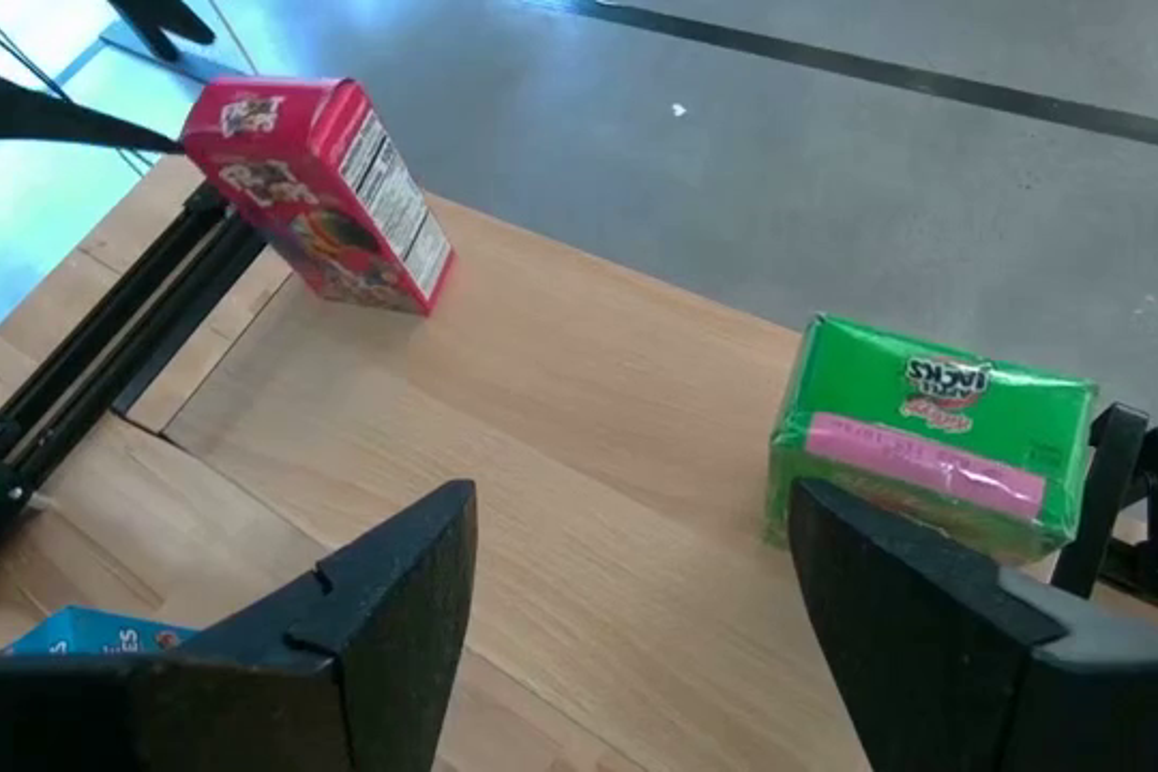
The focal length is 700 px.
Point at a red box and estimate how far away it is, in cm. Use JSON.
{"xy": [284, 138], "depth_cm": 27.3}
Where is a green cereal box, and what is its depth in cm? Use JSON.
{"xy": [940, 429], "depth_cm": 17.2}
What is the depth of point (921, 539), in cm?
8.2
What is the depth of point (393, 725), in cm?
7.2
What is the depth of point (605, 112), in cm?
184.9
